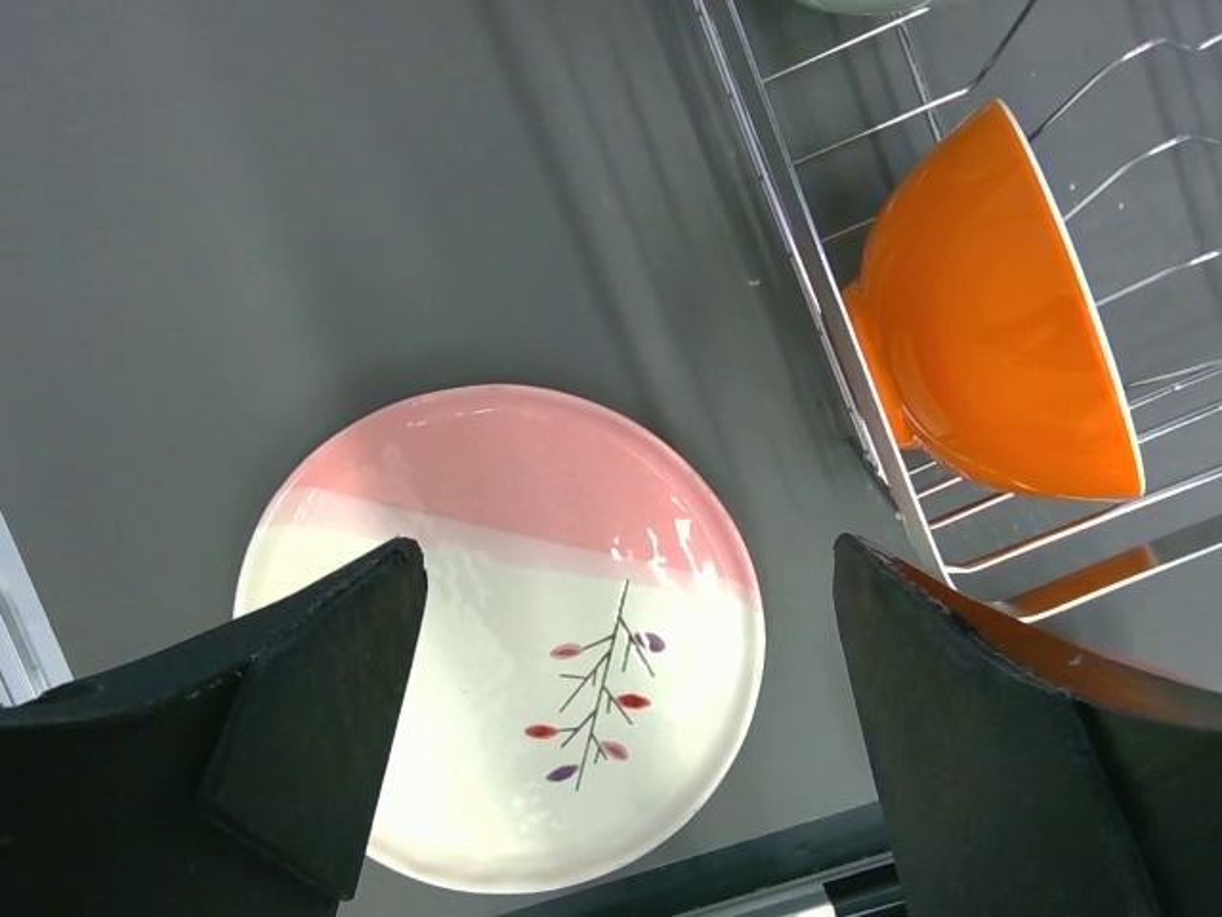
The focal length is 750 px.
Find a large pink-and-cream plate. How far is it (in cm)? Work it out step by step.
Position in the image: (583, 688)
Opposite edges: (393, 406), (643, 853)
Size in pixels = √((643 - 393)² + (853 - 406)²) = 512 px
True size ≈ 20.9 cm
Depth = focal length · true size / size in pixels = 750 · 20.9 / 512 = 30.6 cm
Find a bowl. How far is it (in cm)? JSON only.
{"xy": [969, 304], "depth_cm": 17.8}
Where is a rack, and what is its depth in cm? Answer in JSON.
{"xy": [833, 148], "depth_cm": 28.3}
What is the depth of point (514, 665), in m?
0.301
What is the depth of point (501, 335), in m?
0.291
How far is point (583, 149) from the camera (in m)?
0.283
